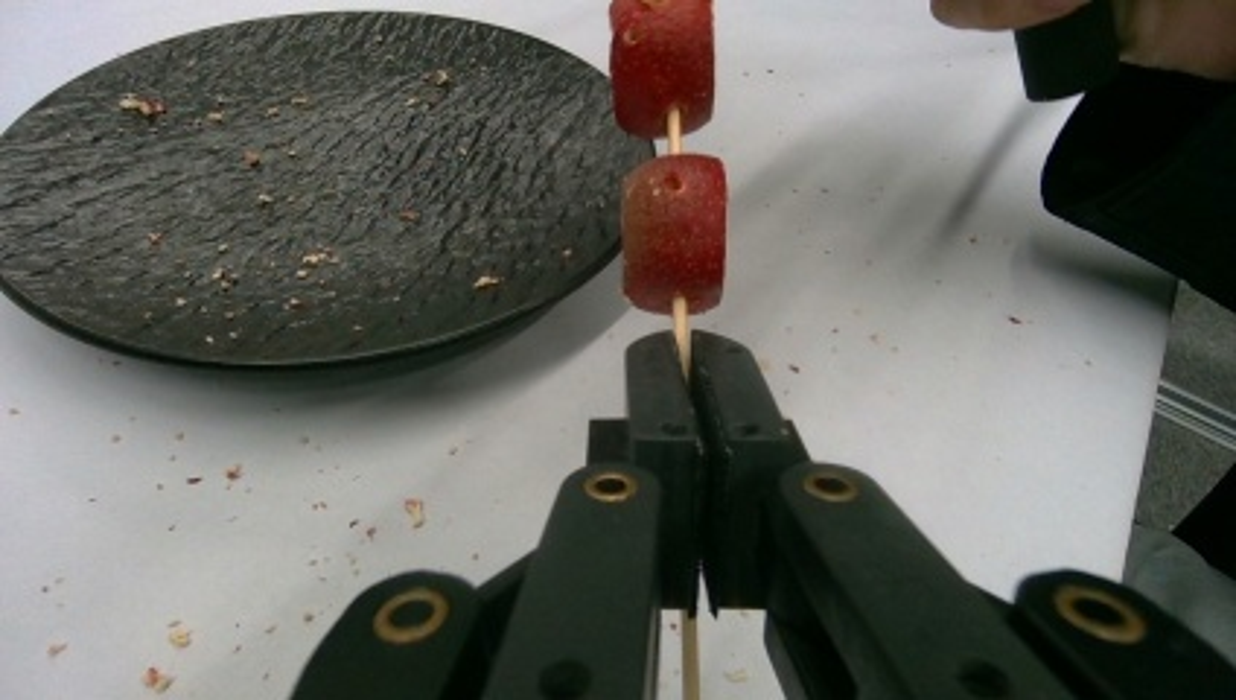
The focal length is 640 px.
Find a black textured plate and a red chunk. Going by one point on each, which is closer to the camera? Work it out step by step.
Black textured plate: pixel (354, 208), depth ~ 21.1 cm
Red chunk: pixel (674, 196), depth ~ 9.6 cm
Comparison: 9.6 < 21.1
Closer: red chunk
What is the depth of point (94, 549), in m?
0.139
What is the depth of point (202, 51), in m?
0.248
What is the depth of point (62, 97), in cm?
21.4
